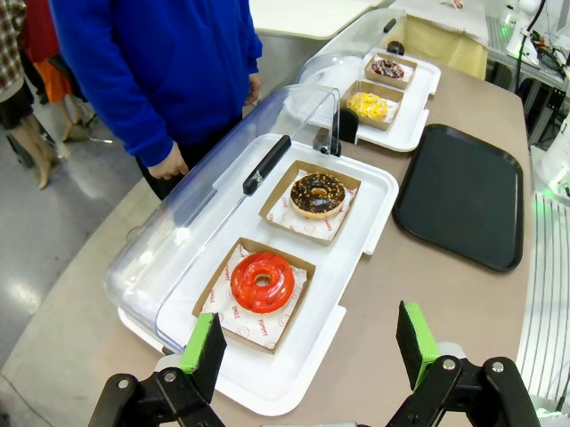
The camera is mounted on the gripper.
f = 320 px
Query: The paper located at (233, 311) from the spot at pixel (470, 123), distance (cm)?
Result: about 71.6 centimetres
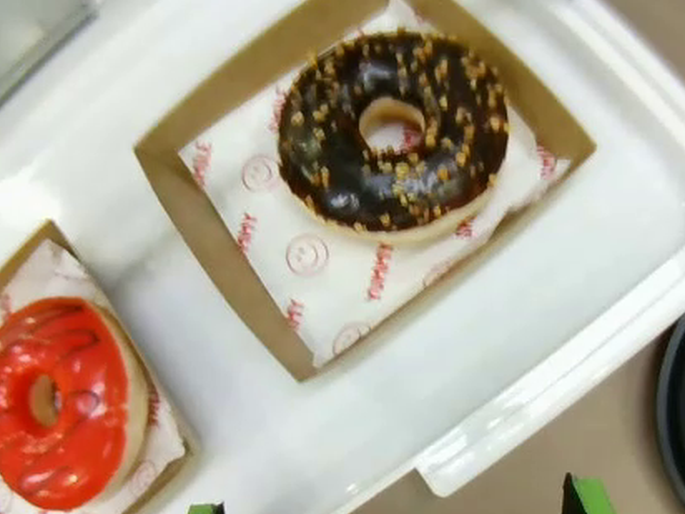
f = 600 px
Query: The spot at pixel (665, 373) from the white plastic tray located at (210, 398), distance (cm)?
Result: about 18.9 centimetres
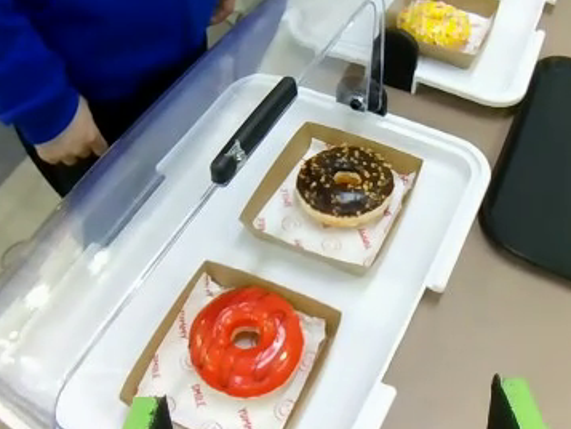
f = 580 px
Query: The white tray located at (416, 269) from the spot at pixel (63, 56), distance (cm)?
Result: about 51.8 centimetres
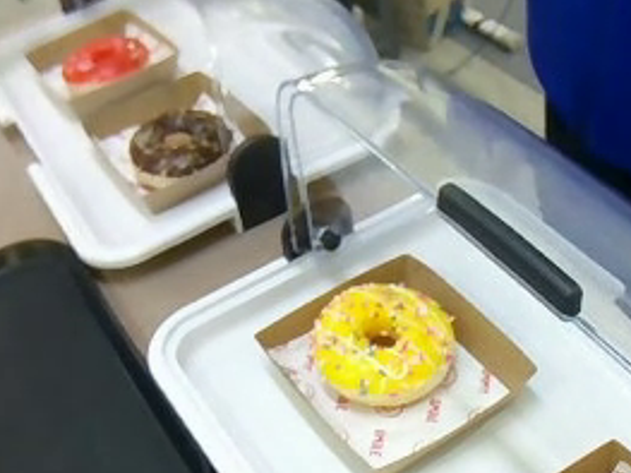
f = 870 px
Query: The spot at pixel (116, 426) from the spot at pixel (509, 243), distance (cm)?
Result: about 32.3 centimetres
